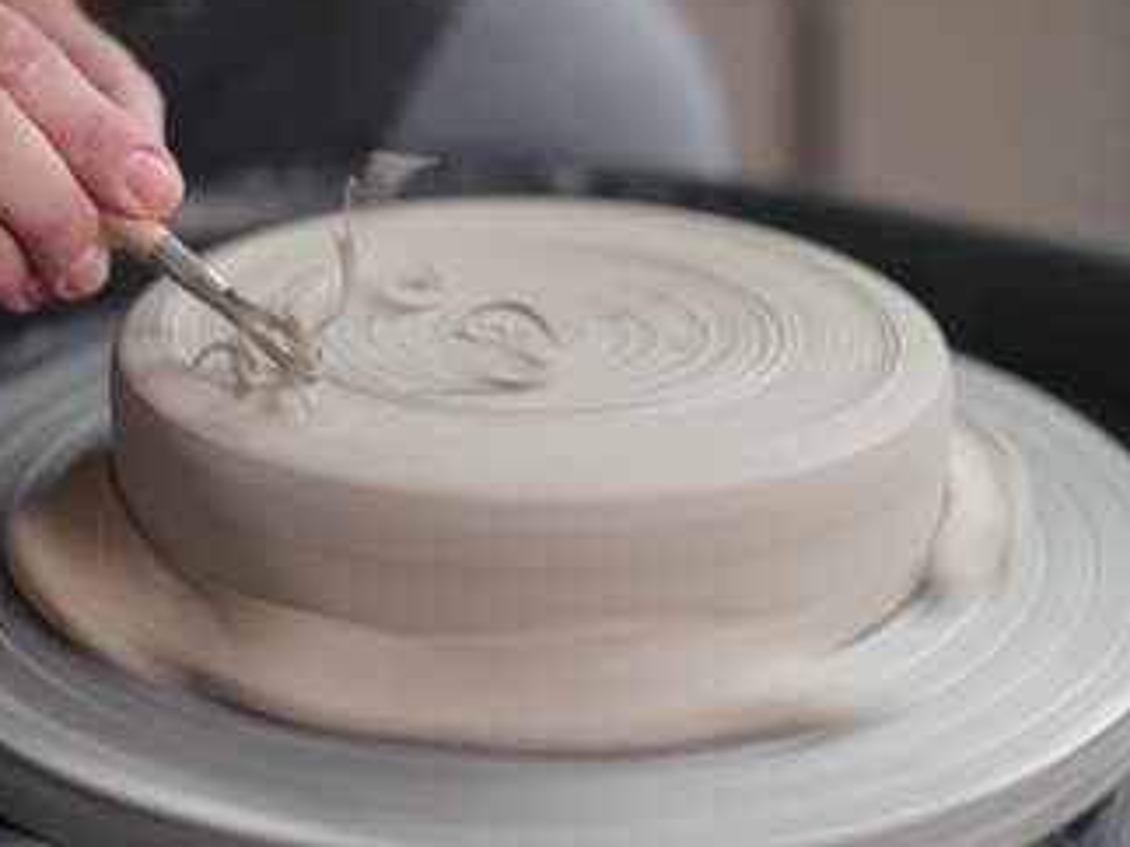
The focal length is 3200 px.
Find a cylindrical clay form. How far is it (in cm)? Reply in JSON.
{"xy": [523, 481], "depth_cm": 70.5}
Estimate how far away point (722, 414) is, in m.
0.740
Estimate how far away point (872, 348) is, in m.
0.780
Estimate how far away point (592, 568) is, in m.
0.706
